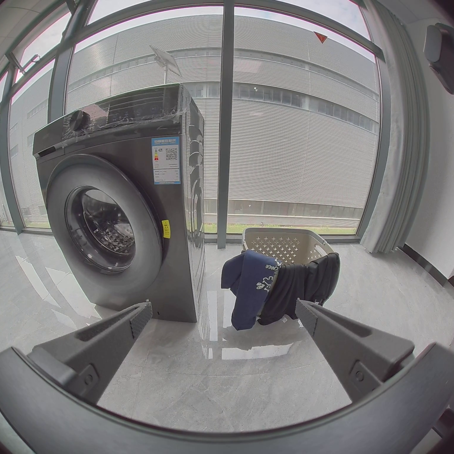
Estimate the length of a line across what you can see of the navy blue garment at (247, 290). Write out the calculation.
True span ≈ 18.6 cm
Edges: (220, 280), (266, 298)
Span in the image = √((266 - 220)² + (298 - 280)²) = 49 px
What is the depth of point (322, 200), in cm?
120.4
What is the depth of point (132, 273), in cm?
45.4
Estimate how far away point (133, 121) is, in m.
0.277
